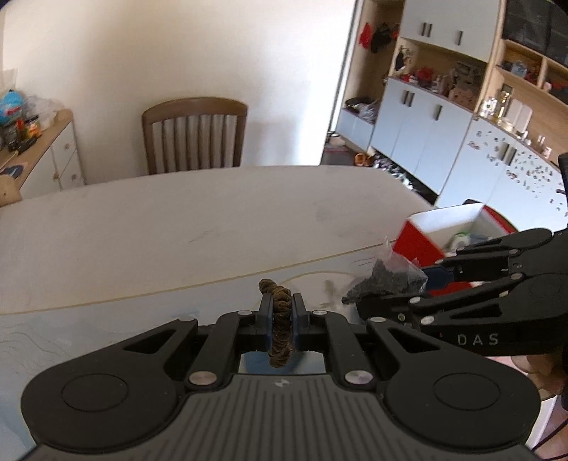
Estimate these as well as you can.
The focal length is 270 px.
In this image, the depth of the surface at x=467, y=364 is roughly 56 millimeters.
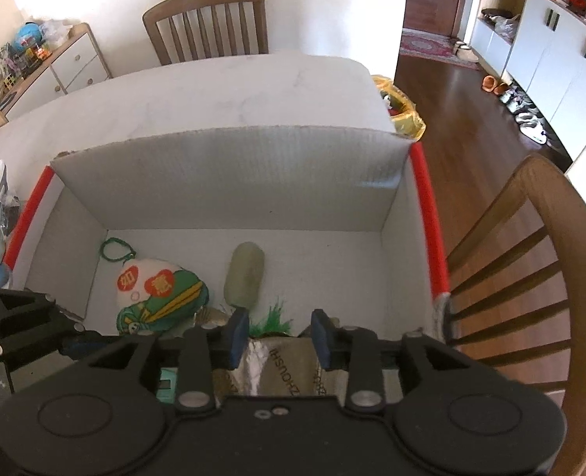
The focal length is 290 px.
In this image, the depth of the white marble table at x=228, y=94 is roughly 360 millimeters.
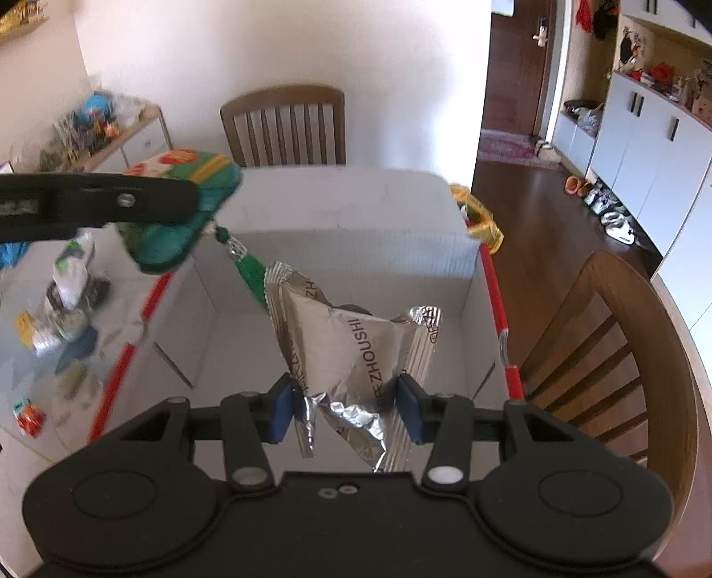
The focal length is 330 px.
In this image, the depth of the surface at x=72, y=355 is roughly 330 millimeters.
